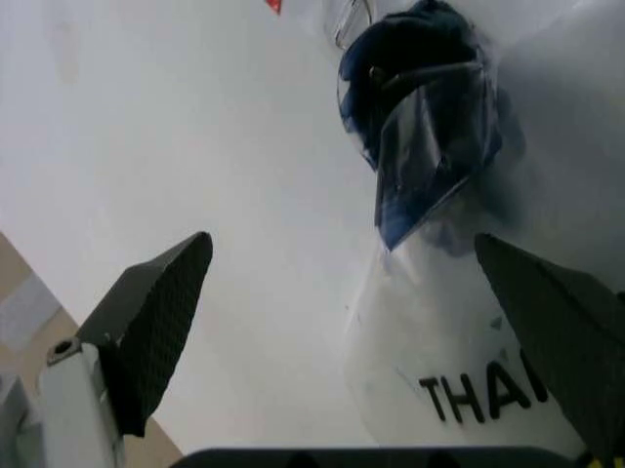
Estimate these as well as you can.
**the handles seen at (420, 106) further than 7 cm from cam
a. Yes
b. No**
a

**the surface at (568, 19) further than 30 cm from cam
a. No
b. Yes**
a

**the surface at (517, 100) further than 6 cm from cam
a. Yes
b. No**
a

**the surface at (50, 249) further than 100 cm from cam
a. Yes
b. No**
b

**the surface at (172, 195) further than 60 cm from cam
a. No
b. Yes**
a

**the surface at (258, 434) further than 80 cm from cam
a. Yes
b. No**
b

